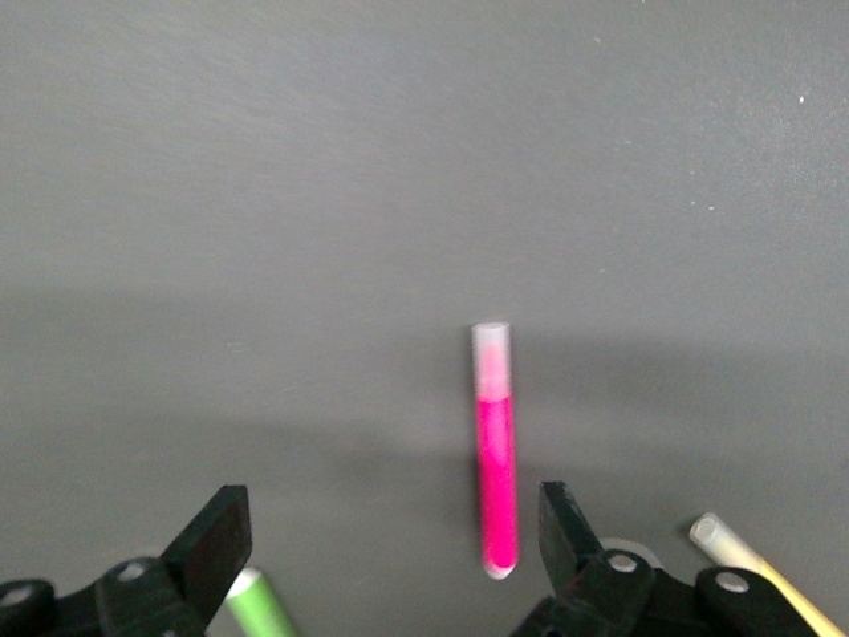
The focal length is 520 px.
[request] how far forward must the claw go to be level with the pink marker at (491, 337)
(Unit: inches) Digits only.
[reply] 3.4
[request] The pink marker, left or right of the fingertips, and how much? (Unit: inches) Digits only. Use signs: + is left.
[reply] -1.6
[request] Figure out if the end effector must move up or down in its own image frame to point at the pink marker.
[reply] up
